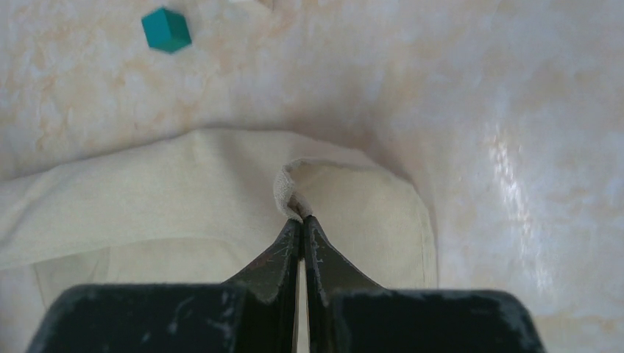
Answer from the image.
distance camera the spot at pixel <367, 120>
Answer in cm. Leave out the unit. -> 23.5
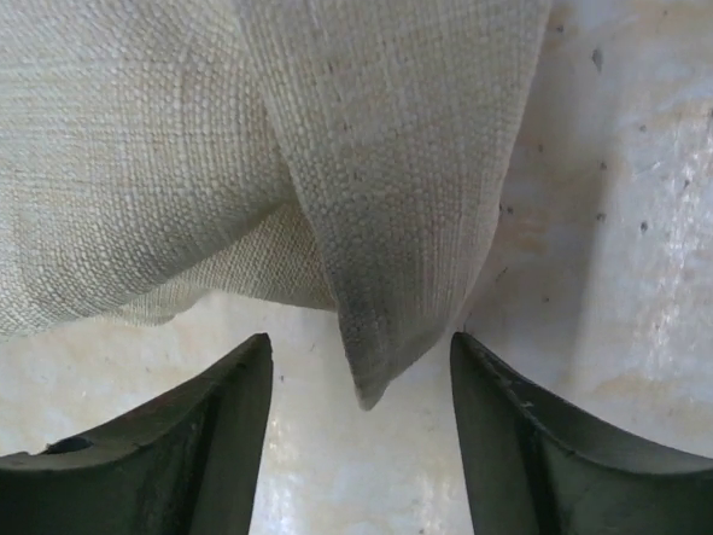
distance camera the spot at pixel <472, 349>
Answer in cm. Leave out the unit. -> 12.7
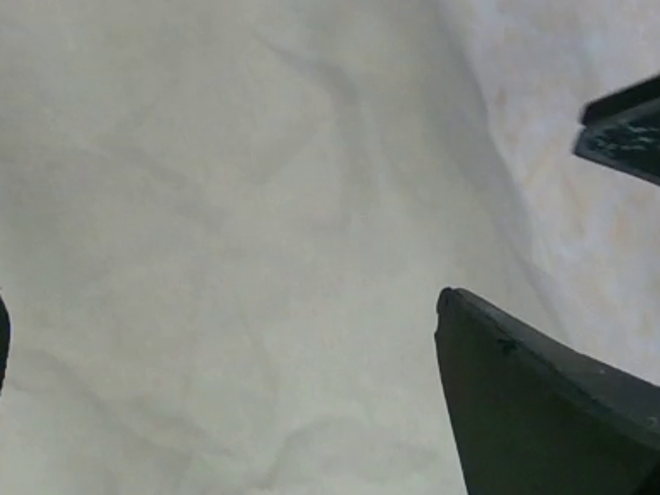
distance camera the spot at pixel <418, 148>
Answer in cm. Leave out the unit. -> 47.4
